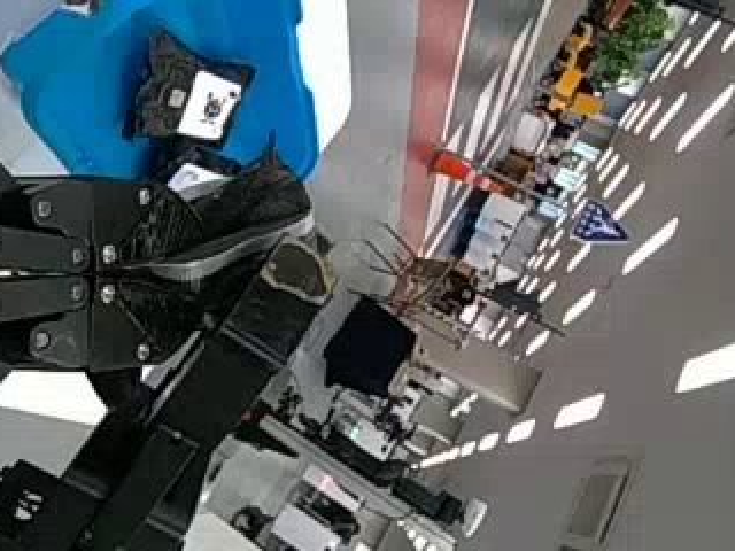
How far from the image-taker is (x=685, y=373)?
11.747 feet

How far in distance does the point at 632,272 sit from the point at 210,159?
248.63 inches

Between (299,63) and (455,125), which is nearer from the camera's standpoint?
(299,63)

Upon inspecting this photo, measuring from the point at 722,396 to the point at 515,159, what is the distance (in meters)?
6.948

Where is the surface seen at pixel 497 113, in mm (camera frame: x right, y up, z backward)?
(1731, 2168, -6643)

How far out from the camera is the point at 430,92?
3833 mm

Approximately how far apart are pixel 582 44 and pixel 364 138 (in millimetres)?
7998

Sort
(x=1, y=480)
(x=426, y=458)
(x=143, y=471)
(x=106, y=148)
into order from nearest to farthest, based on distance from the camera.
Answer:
(x=143, y=471) < (x=1, y=480) < (x=106, y=148) < (x=426, y=458)

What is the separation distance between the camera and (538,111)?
905.7 cm

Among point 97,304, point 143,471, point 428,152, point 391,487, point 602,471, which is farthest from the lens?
point 428,152

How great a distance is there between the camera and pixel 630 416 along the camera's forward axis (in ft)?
13.426

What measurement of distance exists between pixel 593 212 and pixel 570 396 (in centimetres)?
229.1

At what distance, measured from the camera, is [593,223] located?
4426 mm

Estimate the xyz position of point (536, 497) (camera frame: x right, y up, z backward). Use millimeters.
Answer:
(1719, -2265, -5073)

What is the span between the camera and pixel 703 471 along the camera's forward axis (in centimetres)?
283.8

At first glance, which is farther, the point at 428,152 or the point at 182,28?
the point at 428,152

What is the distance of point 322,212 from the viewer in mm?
3181

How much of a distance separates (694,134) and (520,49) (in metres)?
2.513

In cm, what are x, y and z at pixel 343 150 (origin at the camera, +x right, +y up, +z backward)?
(-14.4, 74.4, -294.8)

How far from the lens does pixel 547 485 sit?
4.932 m

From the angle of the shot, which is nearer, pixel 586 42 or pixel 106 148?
pixel 106 148

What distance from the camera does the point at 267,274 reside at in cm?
18.2

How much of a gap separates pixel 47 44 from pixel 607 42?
10.917 m
